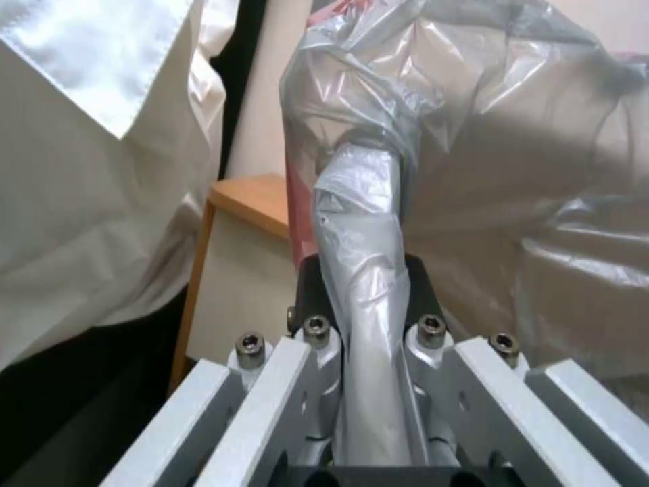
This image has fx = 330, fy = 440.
Question: Which one's further back, the surface at column 61, row 116 or the surface at column 179, row 116? Reply in plain English.
Answer: Ranking the surface at column 61, row 116 and the surface at column 179, row 116 by depth, the farther comes out as the surface at column 179, row 116.

Question: From where this photo was taken, how far away is the surface at column 276, row 144? Reply in plain English.
Answer: From the lens, the surface at column 276, row 144 is about 671 mm away.

Question: Could you check if the surface at column 30, row 397 is closer to the camera than 200 mm? Return a boolean.
Answer: false

Question: Work out how far the surface at column 48, row 34 is from the camera's viewpoint. Reply in plain English.
Answer: The camera is separated from the surface at column 48, row 34 by 98 mm.

Question: What's the z-distance of the surface at column 69, row 163 from the camera? Reply in plain English.
Answer: The surface at column 69, row 163 sits 180 mm from the camera.

Question: Is the surface at column 191, row 40 at less than 110 mm from the camera? Return a boolean.
Answer: false

Question: If you stretched a string from the surface at column 191, row 40 straight to the surface at column 179, row 116, how long would it be? Reply in plain English.
Answer: The surface at column 191, row 40 and the surface at column 179, row 116 are 35 mm apart.

